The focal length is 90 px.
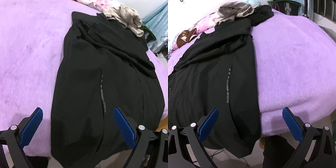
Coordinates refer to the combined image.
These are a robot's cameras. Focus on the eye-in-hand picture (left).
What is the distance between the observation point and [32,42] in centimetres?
18.4

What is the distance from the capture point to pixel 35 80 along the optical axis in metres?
0.155

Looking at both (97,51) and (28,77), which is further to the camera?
(97,51)

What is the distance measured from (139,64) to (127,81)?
0.189 m

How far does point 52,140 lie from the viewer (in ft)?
0.413

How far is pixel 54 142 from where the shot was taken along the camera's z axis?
4.98 inches

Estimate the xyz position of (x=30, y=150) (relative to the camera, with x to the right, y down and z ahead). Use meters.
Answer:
(-0.083, 0.107, 0.103)

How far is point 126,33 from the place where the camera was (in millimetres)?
498

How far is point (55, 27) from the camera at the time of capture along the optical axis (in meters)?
0.261

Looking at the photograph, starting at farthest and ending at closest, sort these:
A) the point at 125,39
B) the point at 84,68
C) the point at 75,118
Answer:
the point at 125,39 → the point at 84,68 → the point at 75,118

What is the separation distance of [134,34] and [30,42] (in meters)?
0.742

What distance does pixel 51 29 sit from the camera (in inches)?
9.74

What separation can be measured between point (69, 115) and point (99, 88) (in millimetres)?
86

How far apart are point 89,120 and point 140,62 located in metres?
0.393

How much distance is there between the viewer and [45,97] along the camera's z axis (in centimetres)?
15.2

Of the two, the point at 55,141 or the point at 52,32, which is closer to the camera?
the point at 55,141

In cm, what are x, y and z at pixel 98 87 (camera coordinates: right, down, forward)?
(3.2, 0.8, 20.0)
